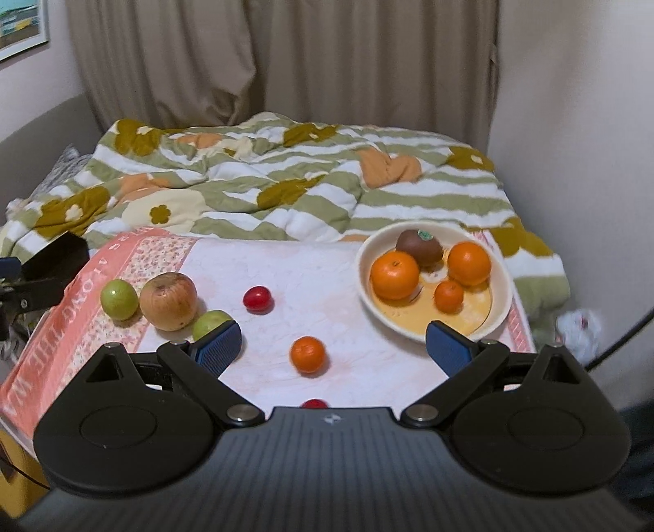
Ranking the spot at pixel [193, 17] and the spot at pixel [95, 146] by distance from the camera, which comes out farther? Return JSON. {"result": "spot at pixel [95, 146]"}
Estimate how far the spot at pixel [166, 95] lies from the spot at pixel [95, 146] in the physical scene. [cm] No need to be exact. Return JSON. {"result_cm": 56}
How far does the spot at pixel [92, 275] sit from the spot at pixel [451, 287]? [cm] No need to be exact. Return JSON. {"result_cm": 53}
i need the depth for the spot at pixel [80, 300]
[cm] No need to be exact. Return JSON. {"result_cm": 35}
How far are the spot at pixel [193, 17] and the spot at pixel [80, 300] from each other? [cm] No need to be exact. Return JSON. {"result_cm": 129}
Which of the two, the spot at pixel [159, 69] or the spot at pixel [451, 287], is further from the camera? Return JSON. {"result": "spot at pixel [159, 69]"}
